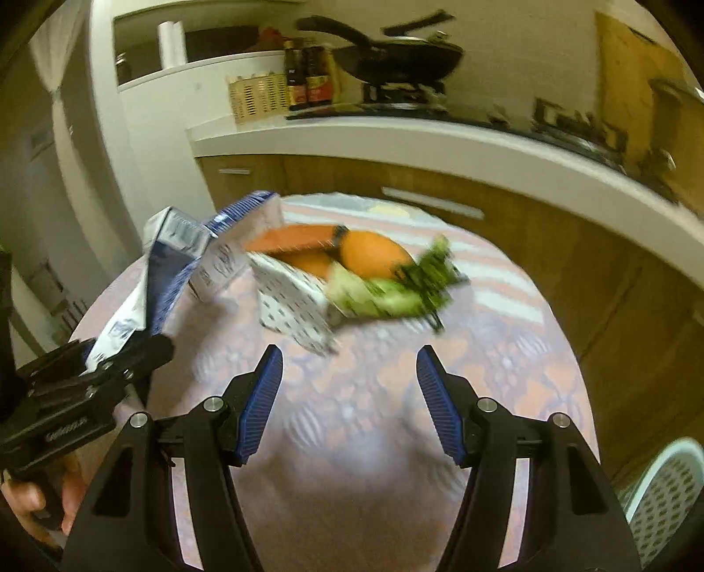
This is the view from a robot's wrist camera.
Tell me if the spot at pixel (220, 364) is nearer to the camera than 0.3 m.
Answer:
yes
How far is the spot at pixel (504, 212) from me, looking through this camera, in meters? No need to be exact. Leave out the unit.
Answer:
0.28
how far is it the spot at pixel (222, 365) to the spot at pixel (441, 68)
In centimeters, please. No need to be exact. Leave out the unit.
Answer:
64
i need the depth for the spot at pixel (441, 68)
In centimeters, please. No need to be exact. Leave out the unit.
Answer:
41
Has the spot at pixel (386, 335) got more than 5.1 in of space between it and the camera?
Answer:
yes
